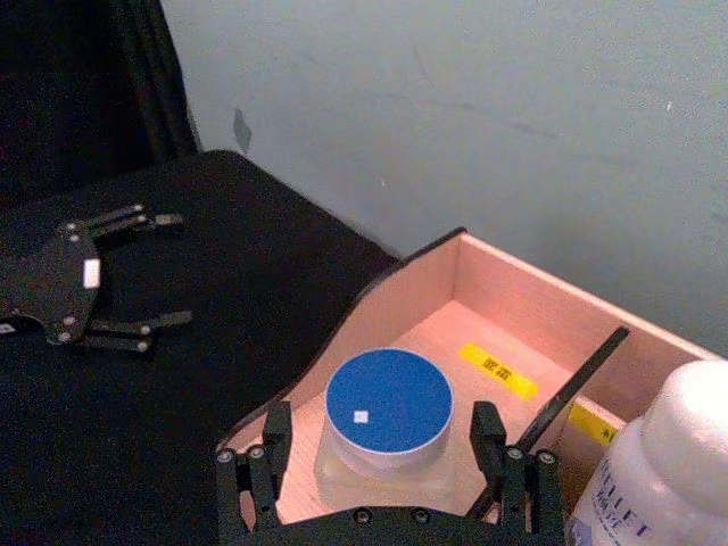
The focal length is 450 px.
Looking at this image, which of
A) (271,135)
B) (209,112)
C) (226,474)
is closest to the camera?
(226,474)

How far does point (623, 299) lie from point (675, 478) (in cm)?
21.1

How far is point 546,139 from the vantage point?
0.300 m

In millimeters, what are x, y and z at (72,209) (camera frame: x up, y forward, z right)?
(91, 634, -413)

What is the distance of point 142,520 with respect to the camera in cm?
28.7

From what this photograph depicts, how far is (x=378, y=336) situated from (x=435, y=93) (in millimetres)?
209

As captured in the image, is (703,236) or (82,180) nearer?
(703,236)

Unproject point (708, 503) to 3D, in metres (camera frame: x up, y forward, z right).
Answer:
(-0.061, 0.118, 0.092)

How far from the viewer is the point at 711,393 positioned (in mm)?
118

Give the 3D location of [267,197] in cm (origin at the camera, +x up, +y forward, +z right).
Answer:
(10.5, 62.0, -12.9)

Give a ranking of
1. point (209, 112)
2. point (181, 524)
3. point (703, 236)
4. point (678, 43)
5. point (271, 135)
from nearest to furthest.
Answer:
1. point (678, 43)
2. point (703, 236)
3. point (181, 524)
4. point (271, 135)
5. point (209, 112)

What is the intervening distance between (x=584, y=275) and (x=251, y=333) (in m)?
0.283

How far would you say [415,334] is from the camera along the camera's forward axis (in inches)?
11.39

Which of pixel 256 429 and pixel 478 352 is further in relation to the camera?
pixel 478 352

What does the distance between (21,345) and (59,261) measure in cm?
21.1

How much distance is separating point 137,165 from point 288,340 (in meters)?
0.612

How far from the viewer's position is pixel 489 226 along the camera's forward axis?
0.376 m

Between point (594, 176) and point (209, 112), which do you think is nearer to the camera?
point (594, 176)

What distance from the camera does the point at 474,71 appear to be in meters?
0.322

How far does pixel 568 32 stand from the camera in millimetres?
260

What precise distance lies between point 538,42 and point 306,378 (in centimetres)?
24.7

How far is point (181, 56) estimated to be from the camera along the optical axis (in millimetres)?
759

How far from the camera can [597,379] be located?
0.209 metres
